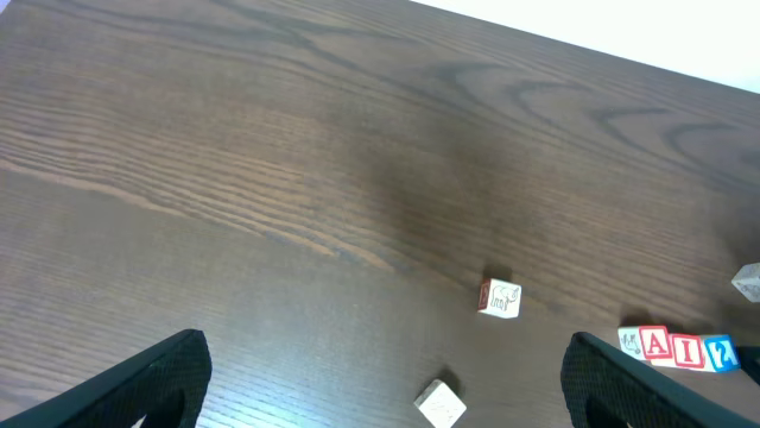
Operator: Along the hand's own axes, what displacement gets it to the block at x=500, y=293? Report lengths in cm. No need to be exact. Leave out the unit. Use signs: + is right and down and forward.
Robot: 11, 15, 22
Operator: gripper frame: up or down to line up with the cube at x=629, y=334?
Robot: down
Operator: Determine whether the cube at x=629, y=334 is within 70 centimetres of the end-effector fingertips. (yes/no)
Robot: yes
